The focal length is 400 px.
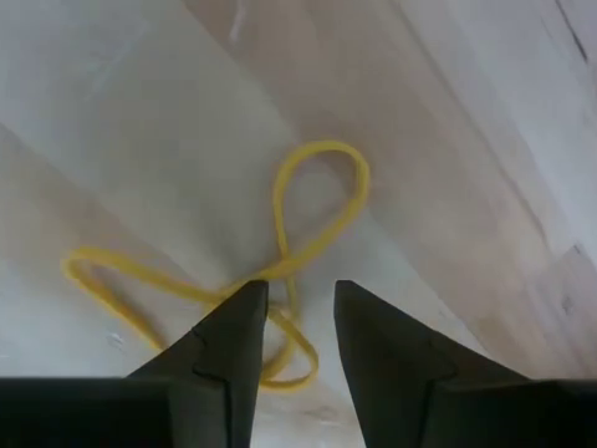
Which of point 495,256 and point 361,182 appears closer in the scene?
point 361,182

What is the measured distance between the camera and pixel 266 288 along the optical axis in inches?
3.96

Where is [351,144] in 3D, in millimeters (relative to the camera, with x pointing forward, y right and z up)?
(97, 12, 19)

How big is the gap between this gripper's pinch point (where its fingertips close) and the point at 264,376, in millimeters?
29

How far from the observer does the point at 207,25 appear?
0.078m

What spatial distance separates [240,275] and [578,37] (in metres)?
0.099

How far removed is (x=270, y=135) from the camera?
0.297ft

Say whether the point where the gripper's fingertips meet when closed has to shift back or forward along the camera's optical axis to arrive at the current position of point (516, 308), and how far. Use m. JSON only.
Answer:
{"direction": "forward", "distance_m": 0.024}

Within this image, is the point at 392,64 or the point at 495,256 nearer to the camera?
the point at 392,64

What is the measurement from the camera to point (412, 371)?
2.57 inches

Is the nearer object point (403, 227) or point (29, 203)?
point (29, 203)

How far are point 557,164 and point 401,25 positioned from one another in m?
0.061

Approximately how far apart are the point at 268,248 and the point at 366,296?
0.026m

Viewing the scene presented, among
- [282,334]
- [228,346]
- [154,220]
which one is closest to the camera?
[228,346]

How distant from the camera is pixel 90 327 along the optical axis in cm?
9.6

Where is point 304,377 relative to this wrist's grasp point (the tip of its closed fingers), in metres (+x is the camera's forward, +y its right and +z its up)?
(0.012, 0.001, -0.027)

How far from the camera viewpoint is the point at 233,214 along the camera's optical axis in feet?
0.313

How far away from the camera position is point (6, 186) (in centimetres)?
7.9

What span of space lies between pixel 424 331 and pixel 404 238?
3.8 centimetres

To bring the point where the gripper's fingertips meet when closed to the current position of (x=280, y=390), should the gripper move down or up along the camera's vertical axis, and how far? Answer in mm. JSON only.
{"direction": "down", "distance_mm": 31}

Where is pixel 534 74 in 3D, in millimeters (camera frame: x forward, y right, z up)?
(103, 56, 36)

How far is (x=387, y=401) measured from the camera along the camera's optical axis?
74mm

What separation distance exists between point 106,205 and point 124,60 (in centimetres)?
3.1

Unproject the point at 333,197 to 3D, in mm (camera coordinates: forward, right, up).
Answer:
(101, 8, 7)

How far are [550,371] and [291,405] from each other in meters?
0.096

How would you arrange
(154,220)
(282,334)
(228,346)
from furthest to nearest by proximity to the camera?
(282,334), (154,220), (228,346)

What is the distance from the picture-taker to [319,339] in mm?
117
